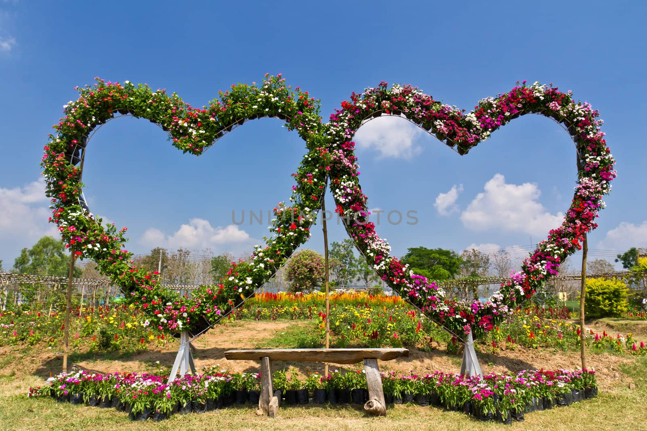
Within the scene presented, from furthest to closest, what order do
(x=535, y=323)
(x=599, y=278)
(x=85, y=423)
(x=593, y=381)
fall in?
(x=599, y=278)
(x=535, y=323)
(x=593, y=381)
(x=85, y=423)

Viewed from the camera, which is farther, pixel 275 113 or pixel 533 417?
pixel 275 113

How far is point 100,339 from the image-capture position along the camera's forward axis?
822 centimetres

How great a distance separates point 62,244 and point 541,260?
37371mm

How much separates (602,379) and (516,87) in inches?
208

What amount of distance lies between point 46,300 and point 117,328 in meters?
5.50

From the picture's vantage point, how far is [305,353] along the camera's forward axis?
5.20 m

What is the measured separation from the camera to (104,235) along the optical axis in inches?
251

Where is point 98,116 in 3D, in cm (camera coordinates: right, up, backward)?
(-394, 173, -685)

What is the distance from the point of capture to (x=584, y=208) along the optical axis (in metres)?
6.57

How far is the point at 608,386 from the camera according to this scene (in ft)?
21.0

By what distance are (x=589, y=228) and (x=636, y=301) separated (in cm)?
1024

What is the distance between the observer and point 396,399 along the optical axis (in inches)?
212

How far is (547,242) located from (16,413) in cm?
815

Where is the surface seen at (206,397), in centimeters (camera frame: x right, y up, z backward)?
(-156, -242, -521)

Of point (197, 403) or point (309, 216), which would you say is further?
point (309, 216)

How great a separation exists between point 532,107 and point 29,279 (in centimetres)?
1570

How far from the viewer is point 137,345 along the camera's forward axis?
8.02 meters

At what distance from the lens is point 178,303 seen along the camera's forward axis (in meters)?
6.14

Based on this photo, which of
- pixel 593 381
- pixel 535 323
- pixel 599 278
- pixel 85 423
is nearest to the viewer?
pixel 85 423

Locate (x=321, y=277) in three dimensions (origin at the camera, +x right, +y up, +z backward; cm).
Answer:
(-9, -295, -1853)

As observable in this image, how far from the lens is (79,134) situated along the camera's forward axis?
267 inches

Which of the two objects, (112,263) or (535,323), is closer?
(112,263)
